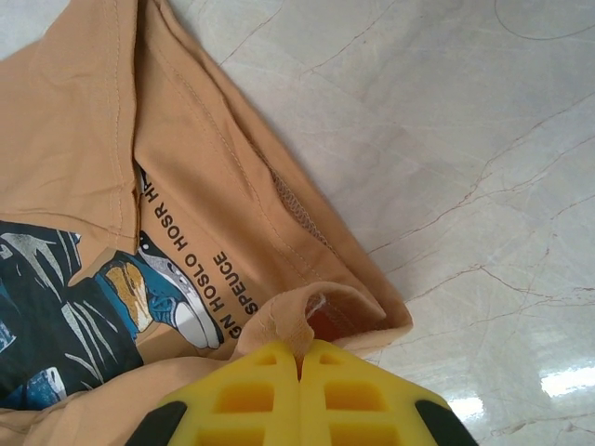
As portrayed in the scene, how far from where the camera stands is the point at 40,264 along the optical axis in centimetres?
23.5

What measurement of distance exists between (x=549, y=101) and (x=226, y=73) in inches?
5.40

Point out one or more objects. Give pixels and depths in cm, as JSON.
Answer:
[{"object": "tan t-shirt", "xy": [84, 139], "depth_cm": 20.5}]

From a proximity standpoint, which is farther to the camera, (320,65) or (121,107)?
(121,107)

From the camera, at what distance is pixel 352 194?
161 millimetres

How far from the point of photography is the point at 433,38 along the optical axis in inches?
5.68

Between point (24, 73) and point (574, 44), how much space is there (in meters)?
0.280

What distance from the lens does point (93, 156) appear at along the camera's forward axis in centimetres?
20.4

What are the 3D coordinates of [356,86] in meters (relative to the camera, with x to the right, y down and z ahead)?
(0.027, -0.059, 0.156)

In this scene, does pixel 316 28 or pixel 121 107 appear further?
pixel 121 107

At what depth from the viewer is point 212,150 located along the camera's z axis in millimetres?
177

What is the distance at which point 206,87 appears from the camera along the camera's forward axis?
0.176 m

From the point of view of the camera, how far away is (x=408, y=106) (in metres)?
0.150

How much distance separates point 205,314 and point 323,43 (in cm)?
14.3

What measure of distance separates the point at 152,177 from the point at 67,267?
94 mm

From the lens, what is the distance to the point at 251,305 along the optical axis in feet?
0.582

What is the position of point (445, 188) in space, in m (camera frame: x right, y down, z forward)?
(0.062, -0.015, 0.148)
